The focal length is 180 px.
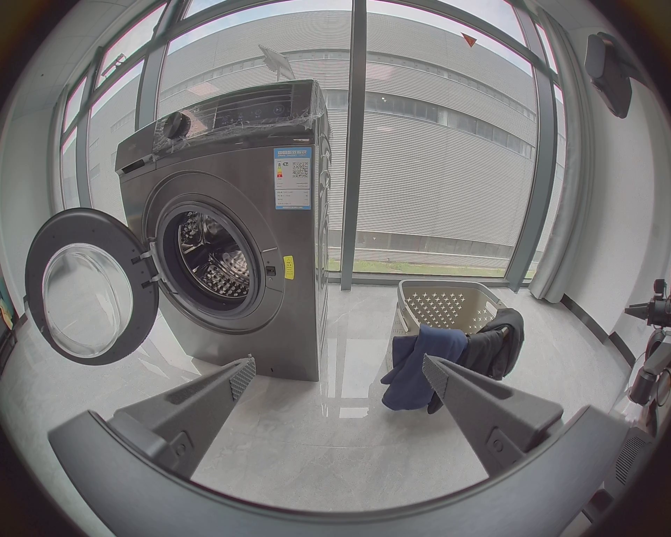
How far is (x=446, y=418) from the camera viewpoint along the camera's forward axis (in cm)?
44.8

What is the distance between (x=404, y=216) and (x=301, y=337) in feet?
3.168

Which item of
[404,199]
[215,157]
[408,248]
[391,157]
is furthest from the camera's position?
[408,248]

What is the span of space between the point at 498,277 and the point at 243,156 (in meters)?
1.928

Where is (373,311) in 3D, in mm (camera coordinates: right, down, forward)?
(212, 241, 980)

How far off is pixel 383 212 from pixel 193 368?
1.275 m

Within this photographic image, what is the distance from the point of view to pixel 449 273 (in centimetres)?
127.7

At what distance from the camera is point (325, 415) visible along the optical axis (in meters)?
0.491

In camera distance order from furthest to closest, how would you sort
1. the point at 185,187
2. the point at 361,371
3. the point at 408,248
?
the point at 408,248 → the point at 361,371 → the point at 185,187

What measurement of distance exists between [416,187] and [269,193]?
1.000m

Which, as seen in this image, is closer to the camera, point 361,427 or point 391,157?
point 361,427

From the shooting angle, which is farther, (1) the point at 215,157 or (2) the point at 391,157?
(2) the point at 391,157

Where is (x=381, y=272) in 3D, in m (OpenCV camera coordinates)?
(0.328, 0.031, 1.275)

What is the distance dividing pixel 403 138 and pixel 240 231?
1.038 meters

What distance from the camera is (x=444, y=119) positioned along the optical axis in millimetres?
791

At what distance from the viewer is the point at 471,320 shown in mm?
612

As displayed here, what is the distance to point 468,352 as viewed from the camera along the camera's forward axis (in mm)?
380

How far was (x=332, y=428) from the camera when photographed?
45.1cm

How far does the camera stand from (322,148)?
0.344 meters

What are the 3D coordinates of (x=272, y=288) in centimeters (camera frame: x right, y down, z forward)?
(-14.7, 4.8, 40.9)

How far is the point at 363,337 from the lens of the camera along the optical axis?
0.807 meters

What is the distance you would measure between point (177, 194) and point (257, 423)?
2.243 feet

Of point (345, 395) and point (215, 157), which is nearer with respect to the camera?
point (215, 157)
